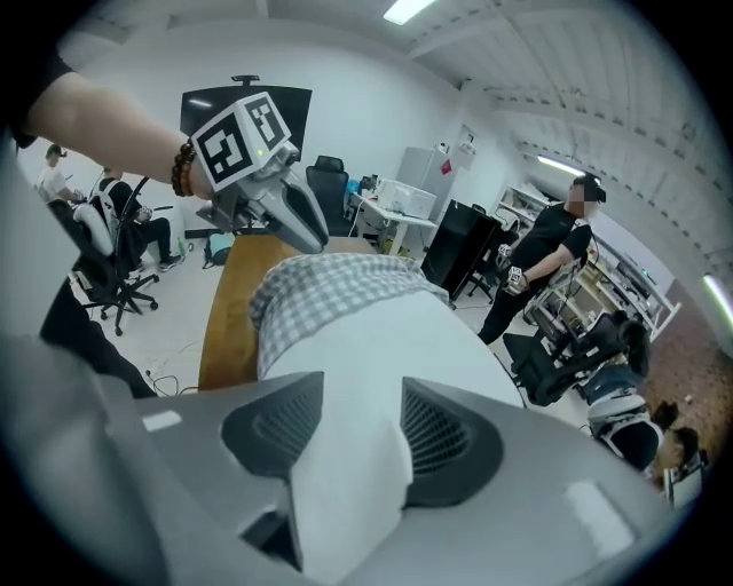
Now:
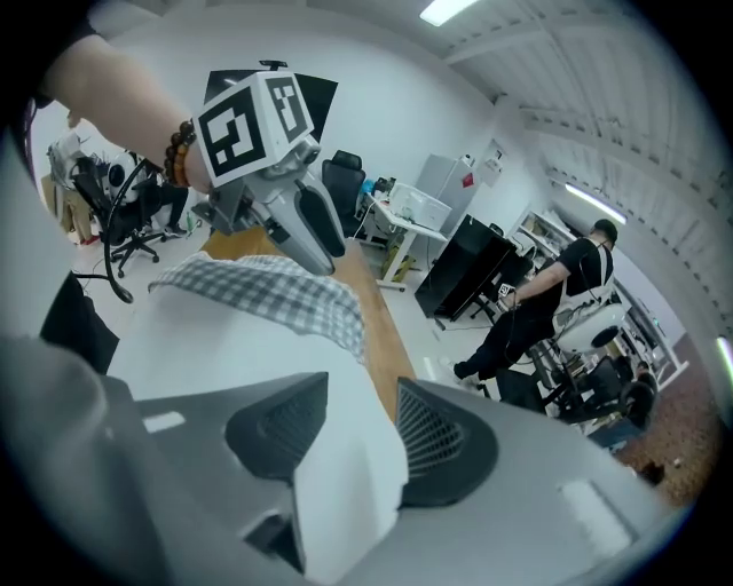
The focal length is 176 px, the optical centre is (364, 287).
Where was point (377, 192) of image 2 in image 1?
[364, 191]
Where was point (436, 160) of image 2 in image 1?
[413, 152]
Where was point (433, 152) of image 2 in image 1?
[409, 145]
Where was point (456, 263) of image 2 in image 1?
[448, 247]
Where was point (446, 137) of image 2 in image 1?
[419, 129]
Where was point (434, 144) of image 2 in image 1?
[409, 137]
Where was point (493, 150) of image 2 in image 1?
[464, 134]
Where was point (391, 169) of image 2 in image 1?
[370, 167]
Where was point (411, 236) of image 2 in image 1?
[403, 227]
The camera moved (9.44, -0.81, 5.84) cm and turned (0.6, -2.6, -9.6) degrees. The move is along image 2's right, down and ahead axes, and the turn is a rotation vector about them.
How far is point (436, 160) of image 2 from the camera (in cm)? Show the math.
In image 1: (413, 152)
Lens distortion: too large to triangulate
Depth ≈ 164.3 cm
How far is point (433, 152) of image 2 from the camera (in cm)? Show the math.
In image 1: (409, 145)
Lens distortion: too large to triangulate
Depth ≈ 169.0 cm
